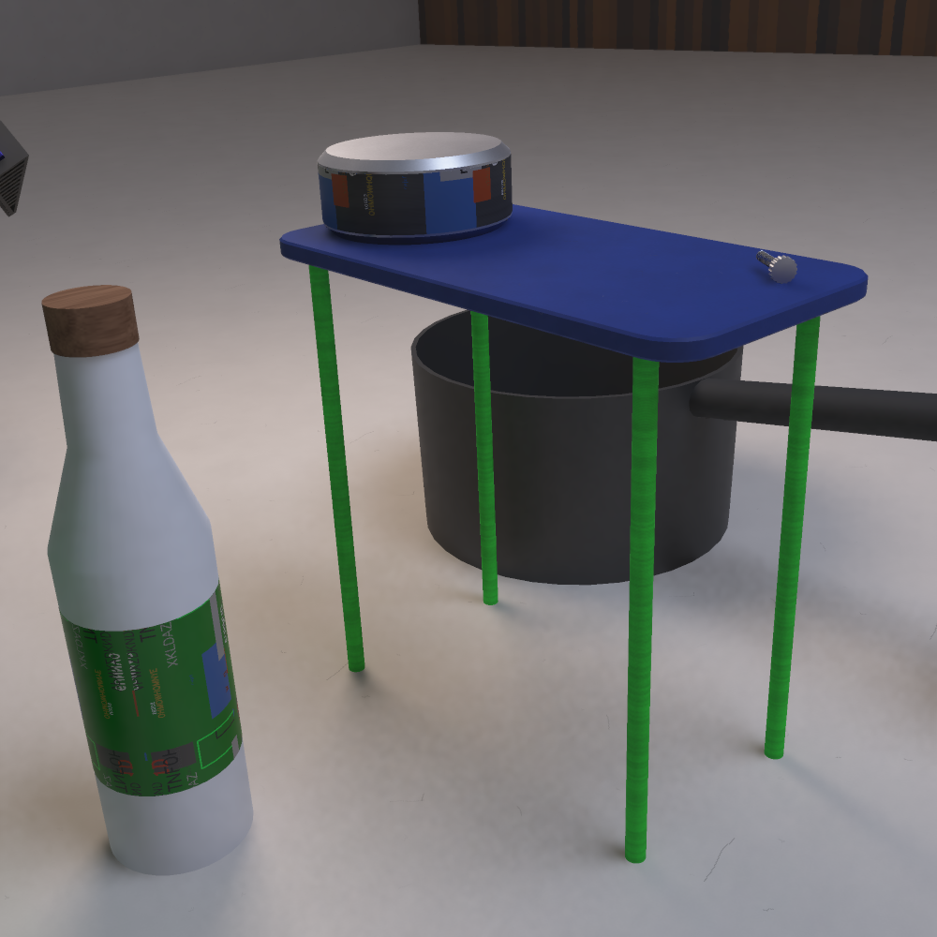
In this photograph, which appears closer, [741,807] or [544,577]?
[741,807]

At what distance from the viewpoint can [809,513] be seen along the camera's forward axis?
0.736 metres

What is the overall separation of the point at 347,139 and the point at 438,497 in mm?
1758

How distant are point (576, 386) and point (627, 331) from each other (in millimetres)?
451

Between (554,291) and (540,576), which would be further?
(540,576)

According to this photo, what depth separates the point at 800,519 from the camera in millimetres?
470

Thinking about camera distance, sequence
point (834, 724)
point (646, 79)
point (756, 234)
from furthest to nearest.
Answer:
point (646, 79), point (756, 234), point (834, 724)

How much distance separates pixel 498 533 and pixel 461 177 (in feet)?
0.806

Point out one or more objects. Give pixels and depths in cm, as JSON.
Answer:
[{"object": "bolt", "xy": [779, 267], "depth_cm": 40.8}, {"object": "pot", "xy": [589, 447], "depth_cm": 62.8}]

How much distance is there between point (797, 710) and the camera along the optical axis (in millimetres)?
549

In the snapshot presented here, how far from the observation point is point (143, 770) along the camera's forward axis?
44.6 cm

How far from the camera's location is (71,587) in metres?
0.418

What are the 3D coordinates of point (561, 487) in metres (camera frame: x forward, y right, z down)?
(0.640, 0.051, 0.011)

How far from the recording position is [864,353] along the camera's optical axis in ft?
3.309

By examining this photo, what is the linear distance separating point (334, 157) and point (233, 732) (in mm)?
242

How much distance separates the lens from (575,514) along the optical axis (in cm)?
64.6

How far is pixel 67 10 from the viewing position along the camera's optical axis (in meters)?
3.469

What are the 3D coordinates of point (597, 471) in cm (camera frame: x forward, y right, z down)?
(63.4, 7.0, 0.2)
